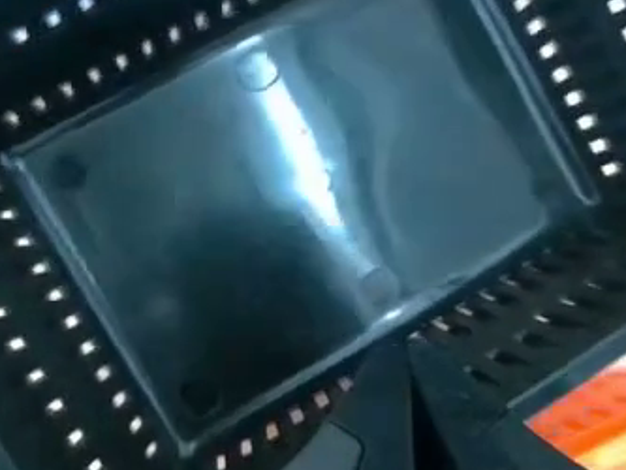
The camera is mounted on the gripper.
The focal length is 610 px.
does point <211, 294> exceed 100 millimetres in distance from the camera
Yes
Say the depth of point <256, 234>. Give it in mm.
181 millimetres
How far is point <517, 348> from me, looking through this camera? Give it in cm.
13 centimetres
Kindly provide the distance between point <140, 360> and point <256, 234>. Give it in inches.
2 inches
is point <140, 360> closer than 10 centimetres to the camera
No
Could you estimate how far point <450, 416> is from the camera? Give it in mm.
75 millimetres
